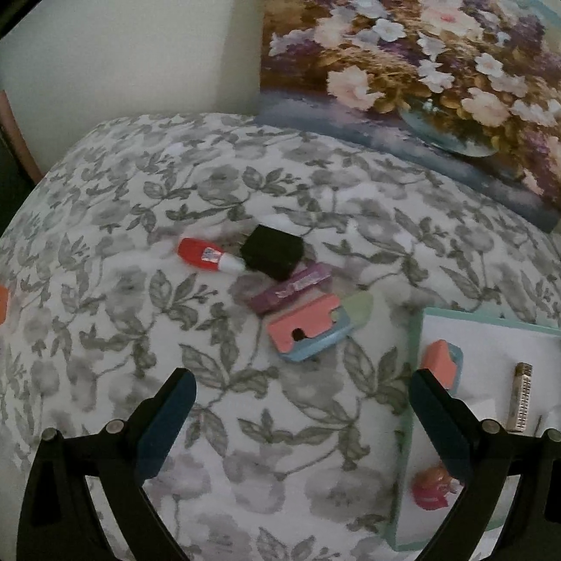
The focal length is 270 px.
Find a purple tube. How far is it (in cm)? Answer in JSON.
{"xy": [288, 291], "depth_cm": 24.6}
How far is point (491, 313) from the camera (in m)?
0.255
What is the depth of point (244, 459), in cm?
19.1
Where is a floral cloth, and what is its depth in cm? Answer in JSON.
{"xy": [281, 464], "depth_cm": 19.2}
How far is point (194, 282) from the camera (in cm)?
25.7
